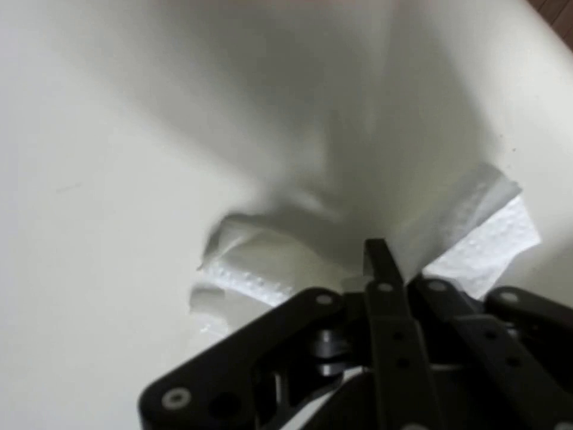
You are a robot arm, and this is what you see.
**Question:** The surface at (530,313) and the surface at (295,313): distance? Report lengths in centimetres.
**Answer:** 6.0 centimetres

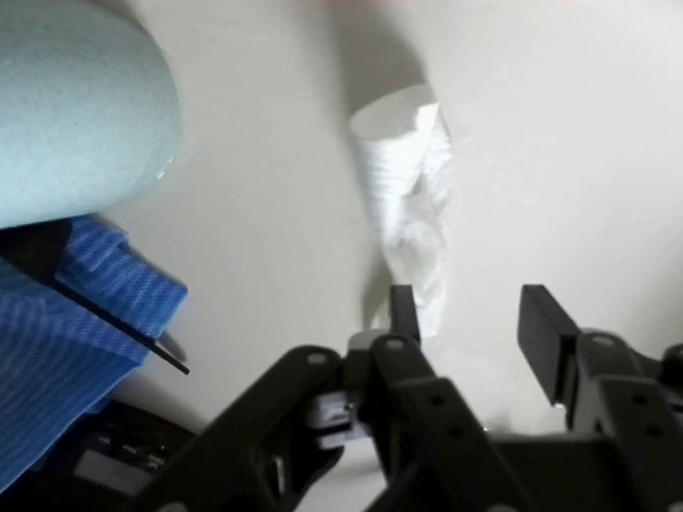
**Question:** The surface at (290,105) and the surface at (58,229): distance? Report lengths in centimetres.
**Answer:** 12.1 centimetres

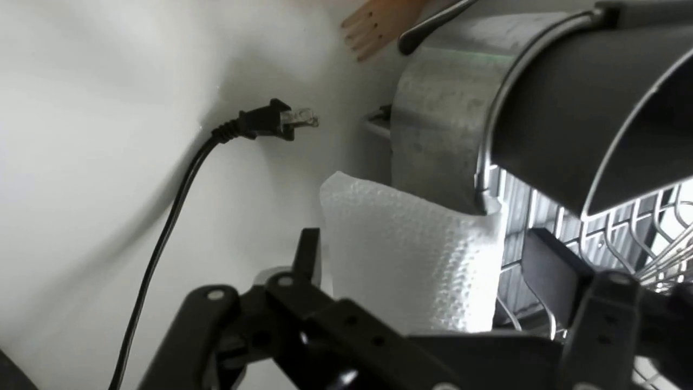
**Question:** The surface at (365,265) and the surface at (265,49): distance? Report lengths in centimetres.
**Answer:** 12.5 centimetres

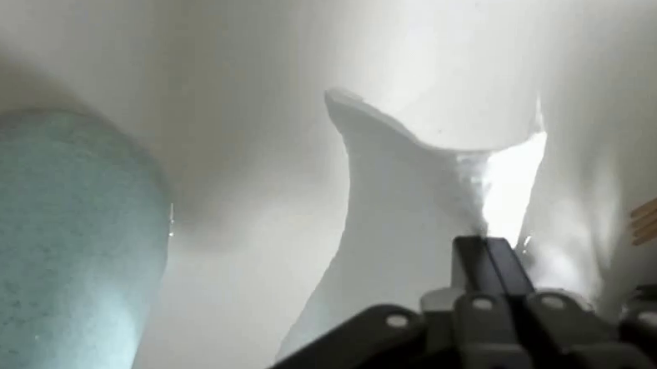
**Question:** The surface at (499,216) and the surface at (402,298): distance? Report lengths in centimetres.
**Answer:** 4.7 centimetres

